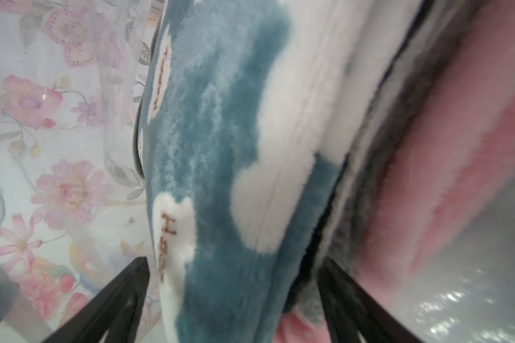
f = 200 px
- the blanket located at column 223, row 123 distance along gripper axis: 0.2 in
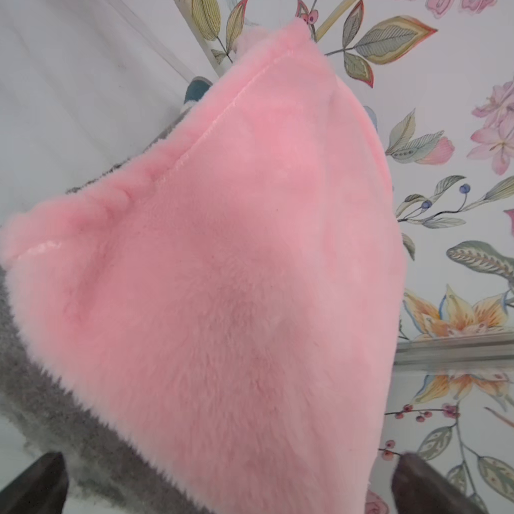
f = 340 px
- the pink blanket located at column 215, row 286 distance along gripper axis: 2.6 in
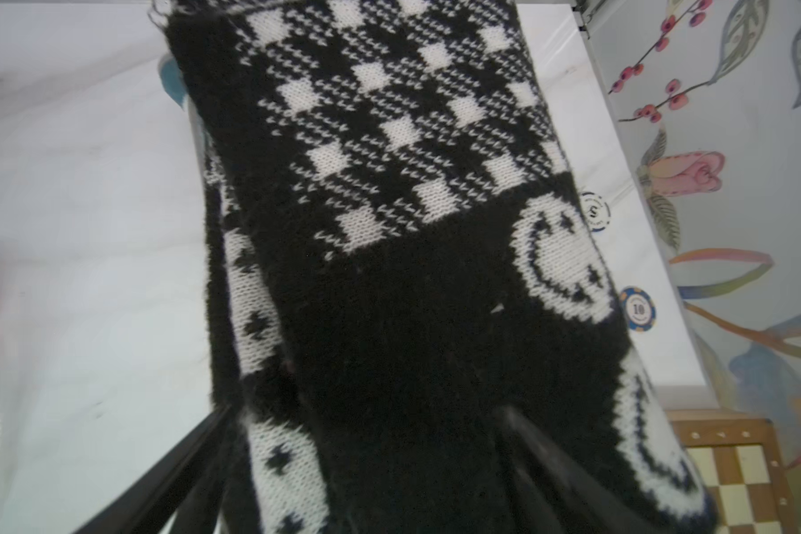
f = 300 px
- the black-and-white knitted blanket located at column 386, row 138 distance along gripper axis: 3.9 in
